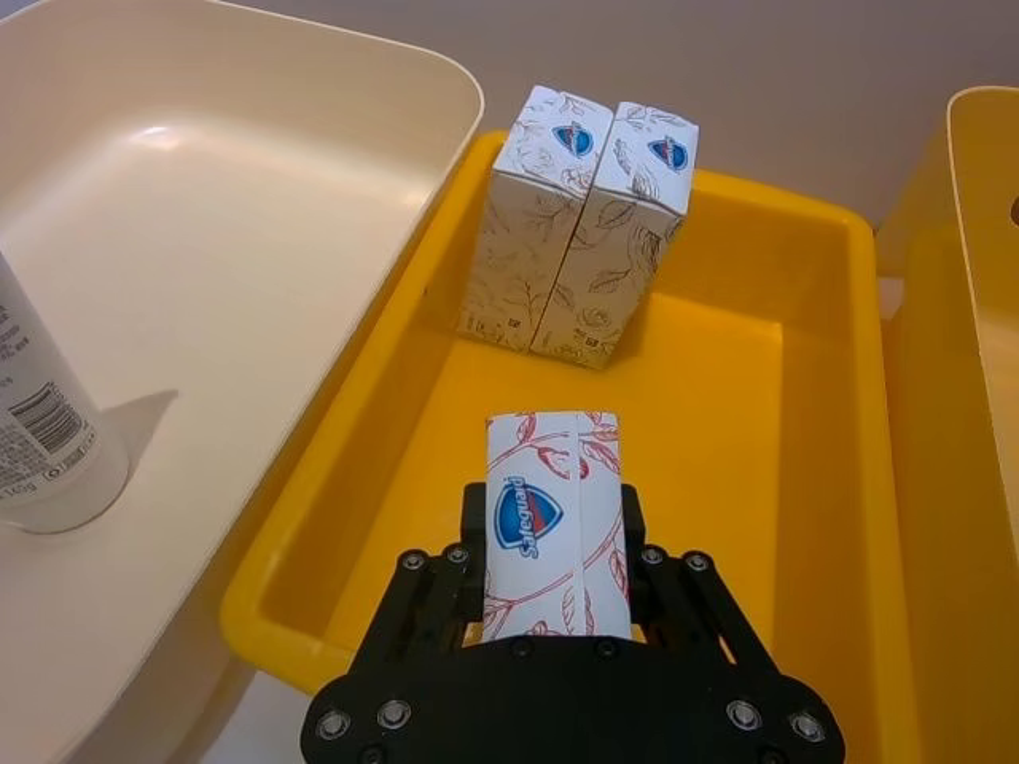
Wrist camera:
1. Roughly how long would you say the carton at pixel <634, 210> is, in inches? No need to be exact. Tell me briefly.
The estimate for the length of the carton at pixel <634, 210> is 4 inches.
